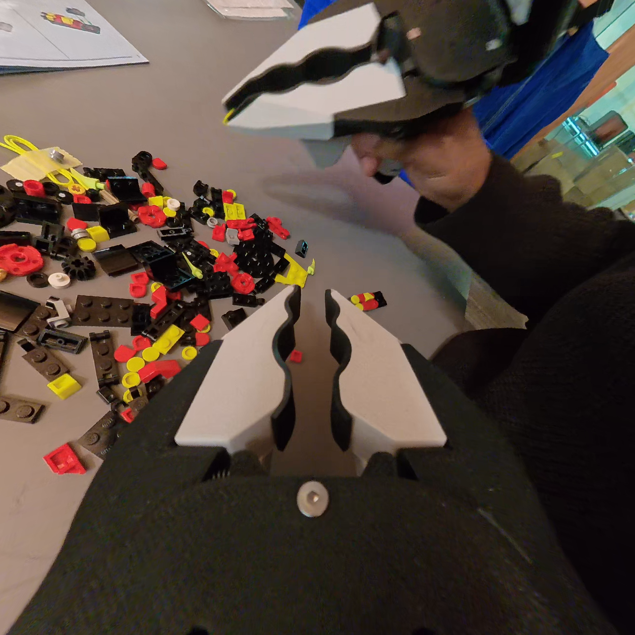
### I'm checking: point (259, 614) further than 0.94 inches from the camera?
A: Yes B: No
A

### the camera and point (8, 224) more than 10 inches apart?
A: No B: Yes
A

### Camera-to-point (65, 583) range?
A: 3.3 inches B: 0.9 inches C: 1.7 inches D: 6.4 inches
C

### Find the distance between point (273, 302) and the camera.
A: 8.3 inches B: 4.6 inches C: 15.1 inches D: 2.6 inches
B

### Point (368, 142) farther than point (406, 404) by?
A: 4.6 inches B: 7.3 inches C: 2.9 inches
A

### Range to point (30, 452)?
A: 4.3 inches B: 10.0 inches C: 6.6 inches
A

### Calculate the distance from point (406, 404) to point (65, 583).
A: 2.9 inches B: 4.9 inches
A

